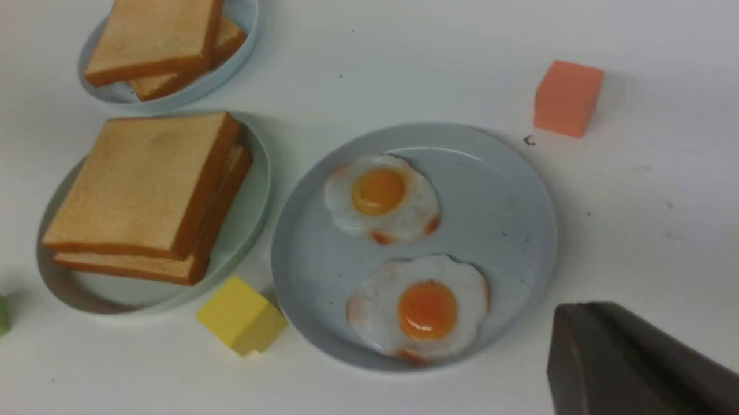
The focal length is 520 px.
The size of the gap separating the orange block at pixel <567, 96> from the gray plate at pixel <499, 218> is 3.4 centimetres.
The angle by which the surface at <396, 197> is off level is 11 degrees.
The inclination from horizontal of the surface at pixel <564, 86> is 1 degree.
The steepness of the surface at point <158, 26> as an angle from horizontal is 2 degrees.
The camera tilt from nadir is 35 degrees.
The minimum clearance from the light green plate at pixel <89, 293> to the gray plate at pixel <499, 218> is 1.4 centimetres.
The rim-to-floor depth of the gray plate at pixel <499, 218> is 1.5 centimetres.
